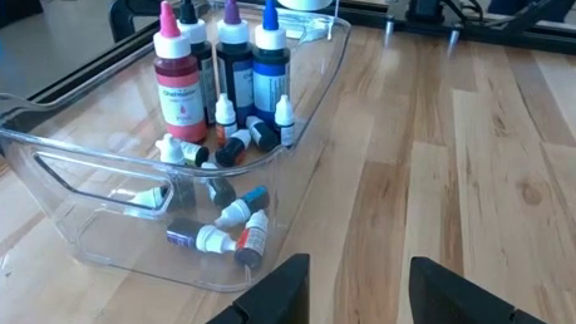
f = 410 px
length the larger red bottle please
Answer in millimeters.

Somewhere around 115 millimeters.

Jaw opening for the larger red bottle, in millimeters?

Something like 34 millimeters.

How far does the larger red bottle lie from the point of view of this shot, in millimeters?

It's roughly 331 millimeters from the lens.

